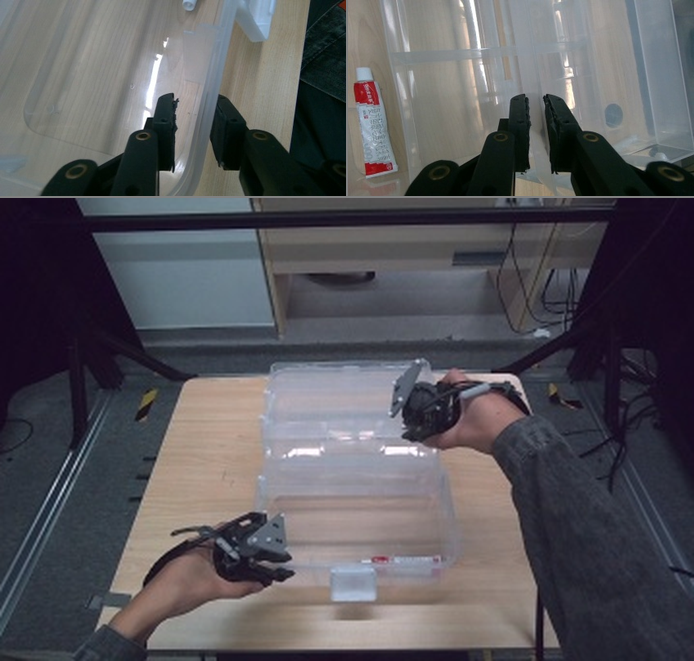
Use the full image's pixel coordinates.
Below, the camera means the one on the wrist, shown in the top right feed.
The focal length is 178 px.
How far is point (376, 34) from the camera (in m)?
0.234
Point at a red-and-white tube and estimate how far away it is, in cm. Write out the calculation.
Pixel: (370, 123)
Edges: (367, 67), (382, 174)
Size in the image = sqrt((382 - 367)**2 + (174 - 67)**2) = 108 px
Actual size ~ 13.5 cm
Depth = focal length * actual size / size in the image = 178 * 13.5 / 108 = 22.2 cm
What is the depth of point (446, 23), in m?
0.269
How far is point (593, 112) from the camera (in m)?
0.328
